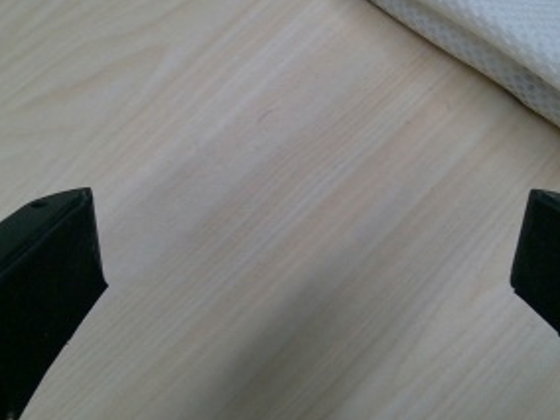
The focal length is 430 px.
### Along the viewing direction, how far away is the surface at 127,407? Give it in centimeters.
That's 15.4 centimeters.

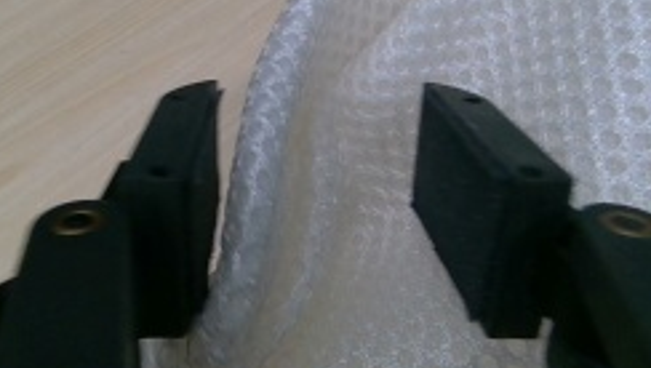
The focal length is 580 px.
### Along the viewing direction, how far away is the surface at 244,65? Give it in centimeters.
That's 23.5 centimeters.

